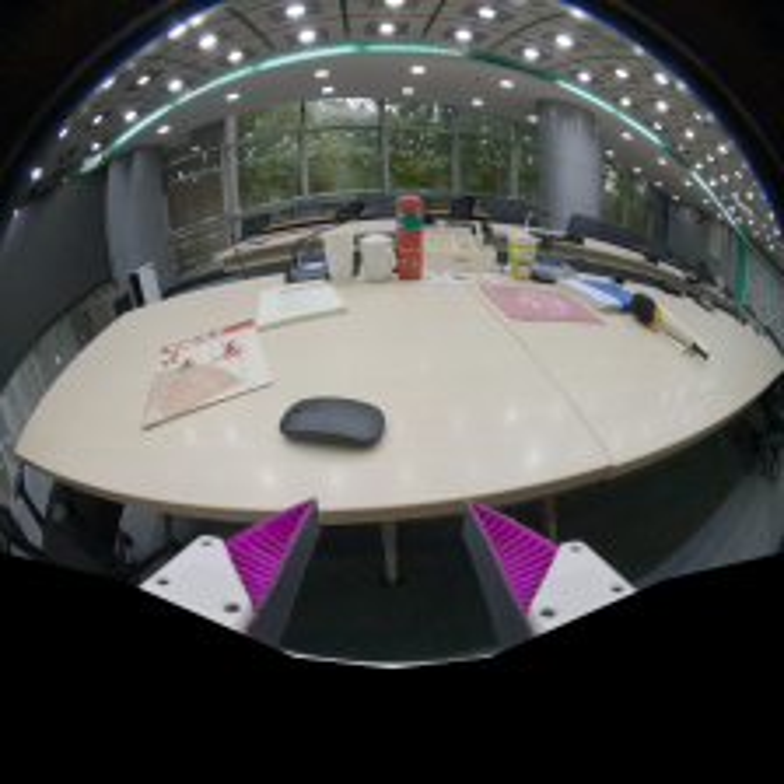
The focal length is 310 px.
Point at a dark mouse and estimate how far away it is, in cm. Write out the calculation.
Position in the image: (334, 421)
Endpoints: (281, 421), (383, 421)
Apparent size = 383 - 281 = 102 px
Actual size ~ 10.7 cm
Depth = focal length * actual size / apparent size = 310 * 10.7 / 102 = 32.5 cm
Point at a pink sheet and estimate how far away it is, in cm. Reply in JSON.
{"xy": [544, 302], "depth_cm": 63.6}
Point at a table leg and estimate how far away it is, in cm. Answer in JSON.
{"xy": [386, 544], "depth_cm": 82.4}
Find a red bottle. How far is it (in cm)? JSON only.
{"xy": [411, 239], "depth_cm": 69.9}
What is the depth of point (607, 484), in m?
1.071
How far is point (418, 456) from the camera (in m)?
0.287
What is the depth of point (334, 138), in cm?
372.4
